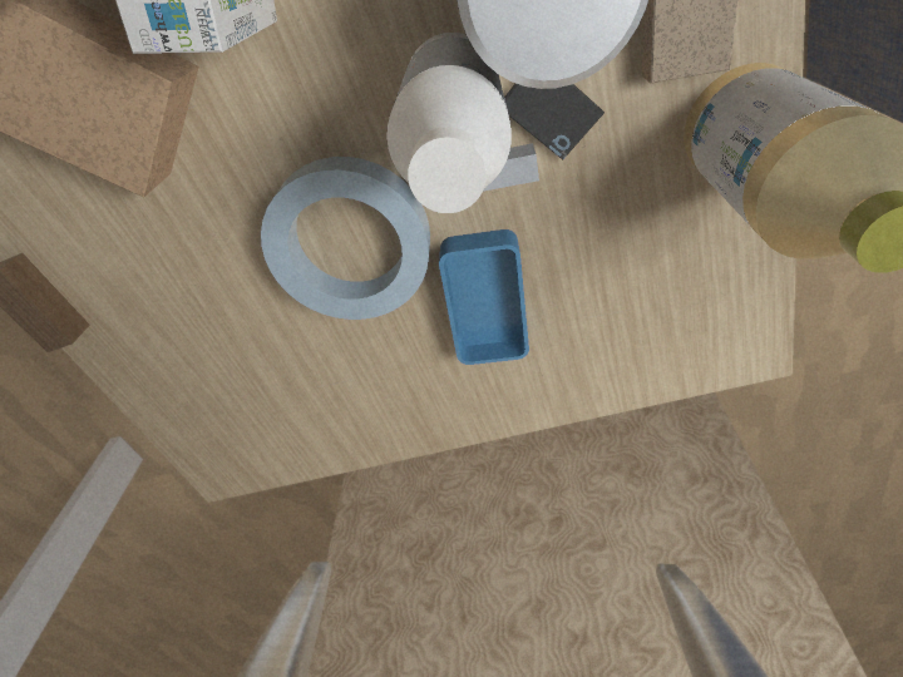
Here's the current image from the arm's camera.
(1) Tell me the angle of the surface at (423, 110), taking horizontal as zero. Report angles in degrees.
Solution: 63
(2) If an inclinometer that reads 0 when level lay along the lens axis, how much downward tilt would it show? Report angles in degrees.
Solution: 53
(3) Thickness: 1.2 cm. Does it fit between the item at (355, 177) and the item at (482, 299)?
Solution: No.
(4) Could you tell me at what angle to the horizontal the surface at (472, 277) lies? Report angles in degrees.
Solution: 0
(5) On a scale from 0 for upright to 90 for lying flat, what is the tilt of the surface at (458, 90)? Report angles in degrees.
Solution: 27
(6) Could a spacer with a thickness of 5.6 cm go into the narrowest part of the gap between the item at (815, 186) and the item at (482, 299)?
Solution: Yes.
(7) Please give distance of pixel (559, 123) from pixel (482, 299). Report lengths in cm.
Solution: 13.6
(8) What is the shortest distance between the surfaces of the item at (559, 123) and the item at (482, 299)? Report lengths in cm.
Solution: 5.9
